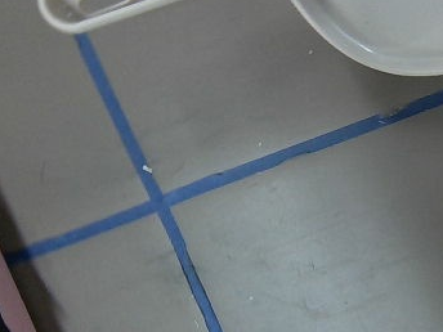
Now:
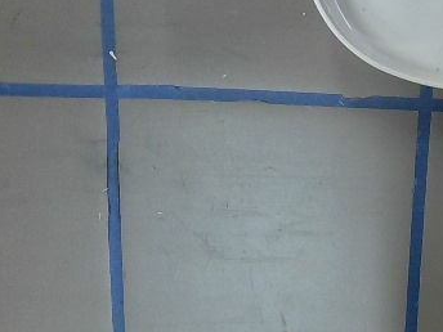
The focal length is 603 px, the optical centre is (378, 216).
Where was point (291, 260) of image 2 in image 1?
[393, 293]
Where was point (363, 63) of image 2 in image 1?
[388, 75]
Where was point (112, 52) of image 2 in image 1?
[145, 166]
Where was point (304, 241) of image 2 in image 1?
[398, 269]
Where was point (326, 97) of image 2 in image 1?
[364, 122]
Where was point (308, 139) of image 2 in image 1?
[363, 170]
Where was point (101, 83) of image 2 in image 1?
[147, 199]
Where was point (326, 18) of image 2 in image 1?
[334, 46]
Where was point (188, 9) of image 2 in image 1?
[200, 94]
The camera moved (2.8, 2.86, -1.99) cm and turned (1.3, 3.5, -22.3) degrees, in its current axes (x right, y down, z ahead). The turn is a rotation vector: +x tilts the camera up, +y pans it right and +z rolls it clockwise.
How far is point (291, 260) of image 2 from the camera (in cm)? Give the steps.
Same point in image 1: (393, 293)
Lens distortion: small
Corrected for the turn = (393, 293) rotated by (-1.3, -3.5, 22.3) degrees = (324, 300)
Disparity in y = 300 - 260 = 40 px
Pixels from centre = 300 - 216 = 84 px
Depth = (focal length × move down - pixels from centre × move ahead) / disparity = (603 × 2.86 - 84 × (-1.99)) / 40 = (1724.58 - (-167.16)) / 40 = 1891.74 / 40 = 47.3 cm
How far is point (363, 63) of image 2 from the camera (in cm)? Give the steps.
Same point in image 1: (388, 75)
Lens distortion: small
Corrected for the turn = (388, 75) rotated by (-1.3, -3.5, 22.3) degrees = (402, 96)
Disparity in x = 402 - 363 = 39 px
Pixels from centre = 402 - 378 = 24 px
Depth = (focal length × move right - pixels from centre × move ahead) / disparity = (603 × 2.8 - 24 × (-1.99)) / 39 = (1688.4 - (-47.76)) / 39 = 1736.16 / 39 = 44.5 cm
